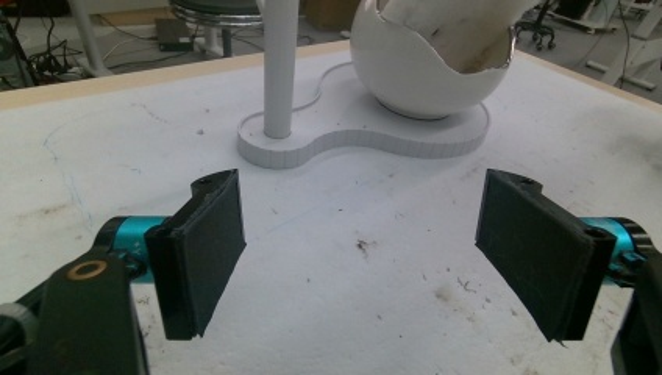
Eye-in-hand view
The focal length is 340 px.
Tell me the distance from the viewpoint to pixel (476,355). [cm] ~16.0cm
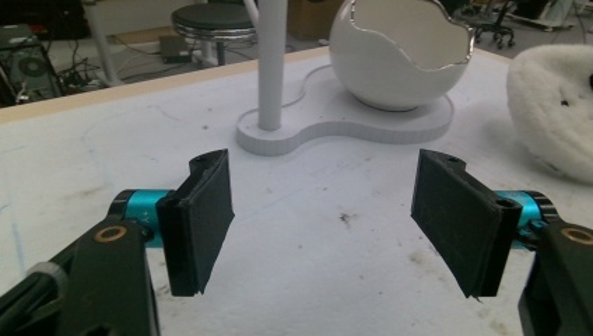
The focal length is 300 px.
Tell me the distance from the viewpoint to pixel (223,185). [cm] ~9.6cm
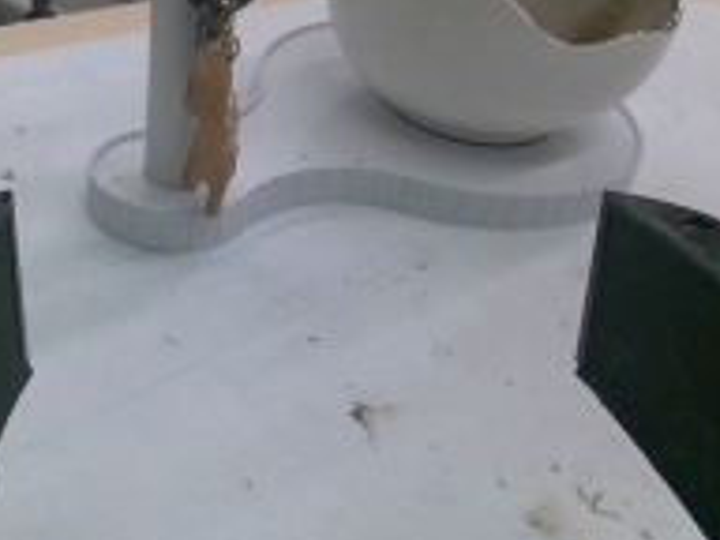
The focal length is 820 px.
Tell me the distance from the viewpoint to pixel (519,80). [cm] ~29.3cm
